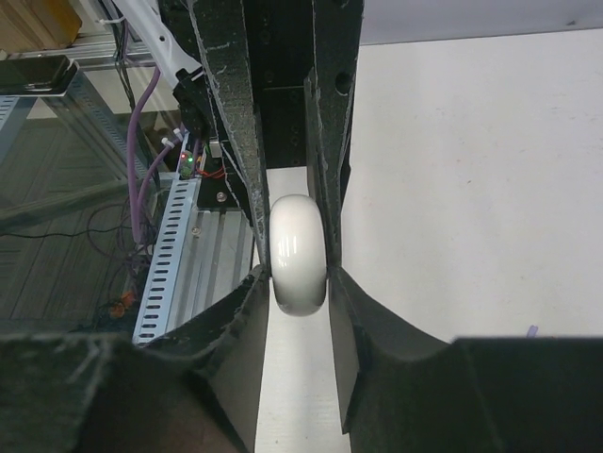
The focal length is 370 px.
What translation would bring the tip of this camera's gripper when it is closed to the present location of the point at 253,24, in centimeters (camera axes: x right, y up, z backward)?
(-2.0, 10.6, -0.8)

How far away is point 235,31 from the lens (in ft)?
0.474

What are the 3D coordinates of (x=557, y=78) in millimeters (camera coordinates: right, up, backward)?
(378, 223, -539)

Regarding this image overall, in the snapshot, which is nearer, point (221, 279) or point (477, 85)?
point (221, 279)

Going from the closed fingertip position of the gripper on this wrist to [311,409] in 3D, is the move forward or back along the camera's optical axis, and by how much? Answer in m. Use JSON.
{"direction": "forward", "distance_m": 0.211}

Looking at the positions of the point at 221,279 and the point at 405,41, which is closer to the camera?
the point at 221,279

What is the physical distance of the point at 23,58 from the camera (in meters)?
0.677

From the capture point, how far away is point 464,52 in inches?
23.20

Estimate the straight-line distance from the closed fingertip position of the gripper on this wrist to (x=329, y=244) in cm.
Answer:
1.8

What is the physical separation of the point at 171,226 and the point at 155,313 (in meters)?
0.120

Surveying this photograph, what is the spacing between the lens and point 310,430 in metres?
0.352

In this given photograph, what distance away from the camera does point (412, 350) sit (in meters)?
0.068

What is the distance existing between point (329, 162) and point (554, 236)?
0.386 metres

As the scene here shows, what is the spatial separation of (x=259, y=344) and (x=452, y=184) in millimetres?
418

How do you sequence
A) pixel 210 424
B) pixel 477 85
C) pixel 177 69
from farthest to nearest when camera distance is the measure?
1. pixel 477 85
2. pixel 177 69
3. pixel 210 424

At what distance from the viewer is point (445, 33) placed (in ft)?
2.271

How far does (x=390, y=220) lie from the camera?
0.454m

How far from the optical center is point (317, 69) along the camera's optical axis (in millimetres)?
153

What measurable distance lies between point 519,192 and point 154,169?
487mm

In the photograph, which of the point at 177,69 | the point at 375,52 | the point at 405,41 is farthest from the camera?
the point at 405,41

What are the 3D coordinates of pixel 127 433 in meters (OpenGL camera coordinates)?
(-0.018, -0.020, -0.036)

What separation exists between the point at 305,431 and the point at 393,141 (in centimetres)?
37.9

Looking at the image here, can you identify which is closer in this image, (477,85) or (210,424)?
(210,424)

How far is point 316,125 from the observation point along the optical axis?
15.9 cm

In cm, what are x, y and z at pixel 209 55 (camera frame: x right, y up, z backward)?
(-3.8, 7.0, -14.7)

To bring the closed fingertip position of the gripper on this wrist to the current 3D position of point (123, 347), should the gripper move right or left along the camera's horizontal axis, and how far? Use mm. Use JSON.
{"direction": "left", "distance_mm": 16}

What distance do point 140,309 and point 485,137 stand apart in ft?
1.644
